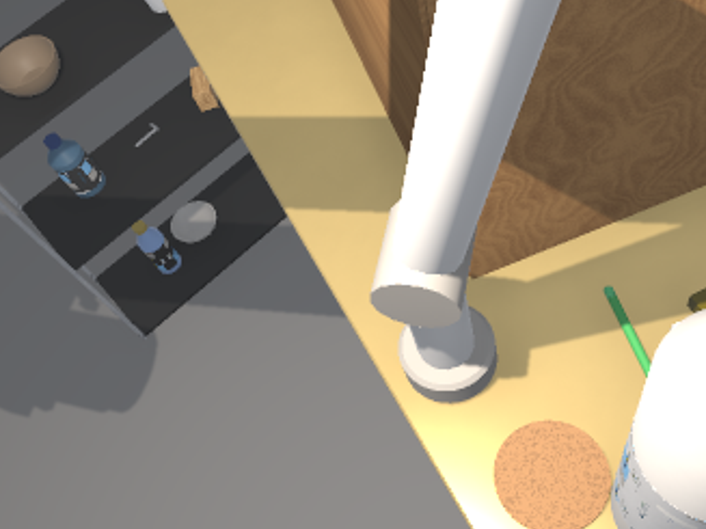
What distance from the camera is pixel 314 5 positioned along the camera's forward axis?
88.2 centimetres

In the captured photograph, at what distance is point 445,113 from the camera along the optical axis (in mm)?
326

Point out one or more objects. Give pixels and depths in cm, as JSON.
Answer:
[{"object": "coaster", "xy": [551, 478], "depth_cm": 55.5}]

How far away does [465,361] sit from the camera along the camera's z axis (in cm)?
58.3

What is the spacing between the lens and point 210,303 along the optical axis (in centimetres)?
172.6
